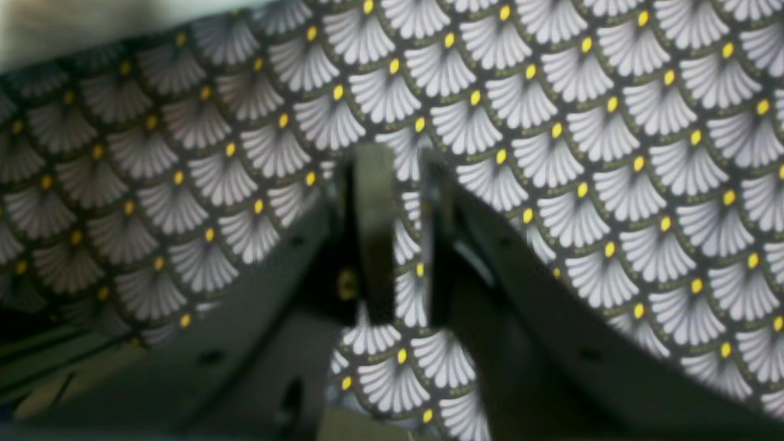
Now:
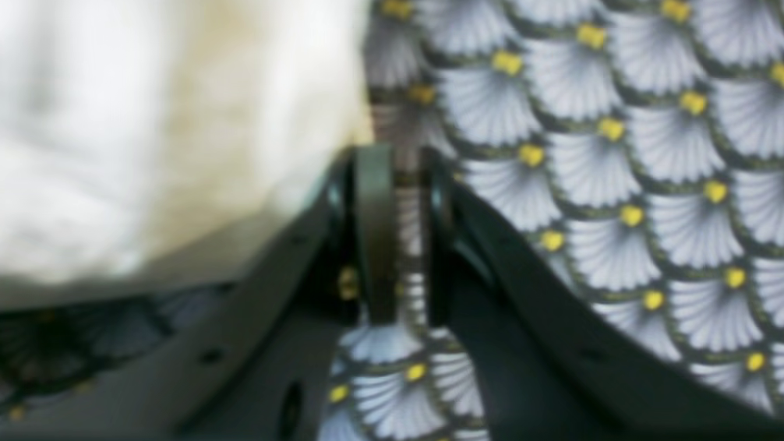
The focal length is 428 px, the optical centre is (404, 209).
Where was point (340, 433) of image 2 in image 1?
[293, 151]
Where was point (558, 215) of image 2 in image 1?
out of view
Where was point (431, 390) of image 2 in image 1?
[355, 107]
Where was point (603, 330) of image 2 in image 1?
on the gripper
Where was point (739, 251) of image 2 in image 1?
out of view
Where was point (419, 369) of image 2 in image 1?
[344, 92]
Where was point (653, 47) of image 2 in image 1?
out of view
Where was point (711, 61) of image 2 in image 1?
out of view
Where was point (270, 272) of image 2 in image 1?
on the gripper
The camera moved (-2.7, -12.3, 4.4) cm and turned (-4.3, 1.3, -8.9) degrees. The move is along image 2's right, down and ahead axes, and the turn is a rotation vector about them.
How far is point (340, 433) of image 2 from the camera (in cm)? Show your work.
Match in image 1: (293, 151)
Lens distortion: small
Without the rotation = (293, 151) rotated by (4.3, -1.3, 8.9) degrees = (294, 100)
Disparity in y = 100 - 433 = -333 px
Pixels from centre = 100 - 209 = -109 px
Depth = (focal length * move down - pixels from centre * move ahead) / disparity = (428 * (-12.3) - (-109) * 4.4) / (-333) = (-5264.4 - (-479.6)) / (-333) = -4784.8 / (-333) = 14.4 cm
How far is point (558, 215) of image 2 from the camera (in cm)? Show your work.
Match in image 1: out of view, so can't triangulate
Estimated depth ≈ 13.7 cm
